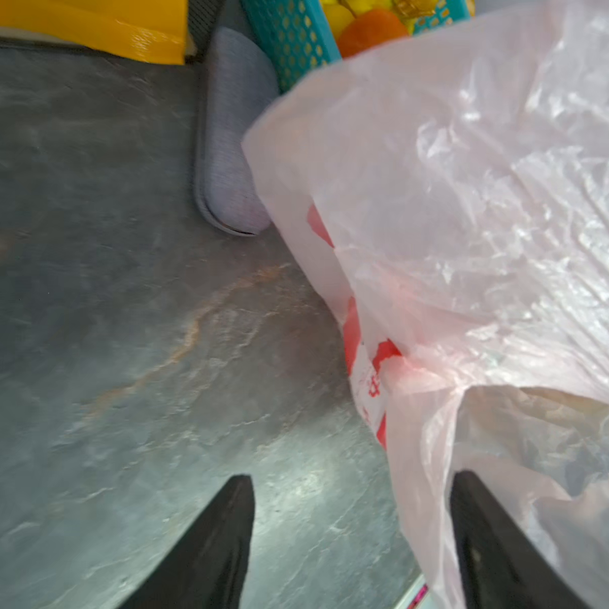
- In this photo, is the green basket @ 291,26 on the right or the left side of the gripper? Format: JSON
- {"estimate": "left"}
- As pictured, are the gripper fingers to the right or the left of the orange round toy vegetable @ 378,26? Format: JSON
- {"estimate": "left"}
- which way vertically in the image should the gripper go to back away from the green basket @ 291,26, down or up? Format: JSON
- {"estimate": "down"}
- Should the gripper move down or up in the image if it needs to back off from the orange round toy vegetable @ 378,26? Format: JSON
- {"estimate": "down"}
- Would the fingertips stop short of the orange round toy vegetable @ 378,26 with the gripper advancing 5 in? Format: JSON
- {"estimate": true}
